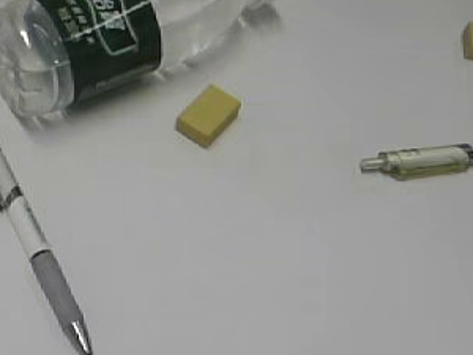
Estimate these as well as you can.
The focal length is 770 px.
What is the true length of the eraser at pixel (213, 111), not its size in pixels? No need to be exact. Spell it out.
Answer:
Thirty-three millimetres.
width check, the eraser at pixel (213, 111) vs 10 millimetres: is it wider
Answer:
Yes.
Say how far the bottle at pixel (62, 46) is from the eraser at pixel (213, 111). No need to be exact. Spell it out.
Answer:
Ninety millimetres.
